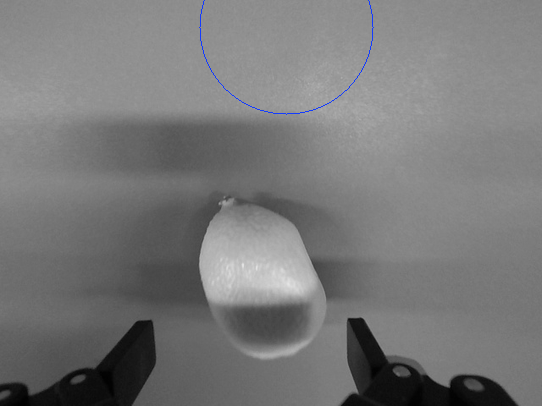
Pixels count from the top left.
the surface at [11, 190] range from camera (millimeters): 204
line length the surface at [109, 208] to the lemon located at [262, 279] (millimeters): 113
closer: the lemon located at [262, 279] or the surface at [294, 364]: lemon located at [262, 279]
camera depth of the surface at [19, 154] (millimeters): 198
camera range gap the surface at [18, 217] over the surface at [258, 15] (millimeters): 31
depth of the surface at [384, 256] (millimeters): 206
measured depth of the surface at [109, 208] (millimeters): 205
